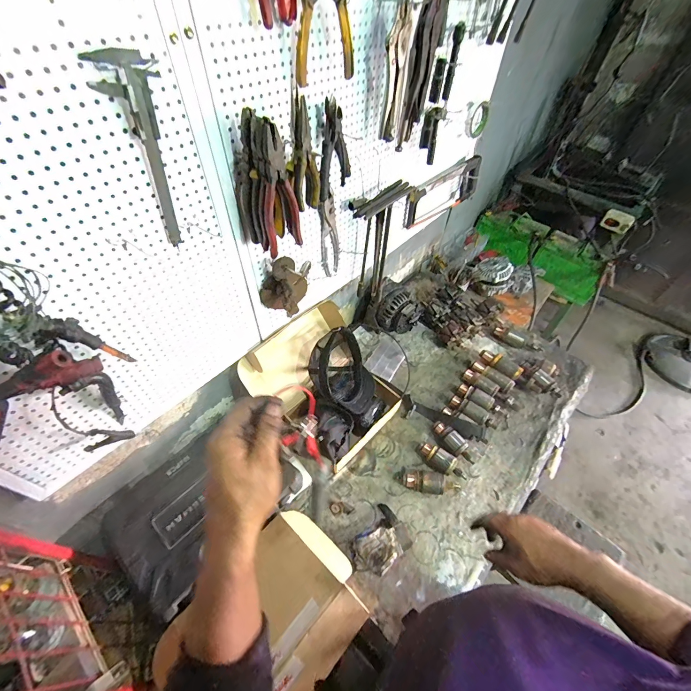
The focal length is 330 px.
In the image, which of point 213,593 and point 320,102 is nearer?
point 213,593

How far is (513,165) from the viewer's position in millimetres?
1578

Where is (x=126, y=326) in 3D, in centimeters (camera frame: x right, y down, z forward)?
(-35.3, -3.2, 54.2)

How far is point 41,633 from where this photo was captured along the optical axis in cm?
54.9

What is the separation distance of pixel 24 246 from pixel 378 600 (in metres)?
0.863

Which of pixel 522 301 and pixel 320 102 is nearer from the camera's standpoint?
pixel 320 102

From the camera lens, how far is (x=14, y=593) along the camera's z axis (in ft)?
1.750

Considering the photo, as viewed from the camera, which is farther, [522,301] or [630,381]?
[630,381]

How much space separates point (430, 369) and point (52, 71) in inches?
39.95

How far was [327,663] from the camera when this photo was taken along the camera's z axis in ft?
1.871

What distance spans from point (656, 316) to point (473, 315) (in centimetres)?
166.9

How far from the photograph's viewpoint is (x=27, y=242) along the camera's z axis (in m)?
0.394

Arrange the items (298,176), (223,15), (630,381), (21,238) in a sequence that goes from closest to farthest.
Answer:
(21,238) < (223,15) < (298,176) < (630,381)

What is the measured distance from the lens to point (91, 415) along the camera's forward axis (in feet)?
1.901

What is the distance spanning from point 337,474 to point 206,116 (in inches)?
31.31

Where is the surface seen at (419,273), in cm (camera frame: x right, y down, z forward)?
(31.4, -30.4, 141.2)

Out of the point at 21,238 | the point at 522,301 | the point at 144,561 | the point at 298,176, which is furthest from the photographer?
the point at 522,301

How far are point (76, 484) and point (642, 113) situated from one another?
8.515 ft

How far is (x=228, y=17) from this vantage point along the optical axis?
17.02 inches

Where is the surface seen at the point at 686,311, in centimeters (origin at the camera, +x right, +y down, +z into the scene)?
(192.2, -18.9, 188.7)

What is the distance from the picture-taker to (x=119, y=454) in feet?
2.362

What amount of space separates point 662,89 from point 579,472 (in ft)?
5.516

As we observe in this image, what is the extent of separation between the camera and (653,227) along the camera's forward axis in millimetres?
1471
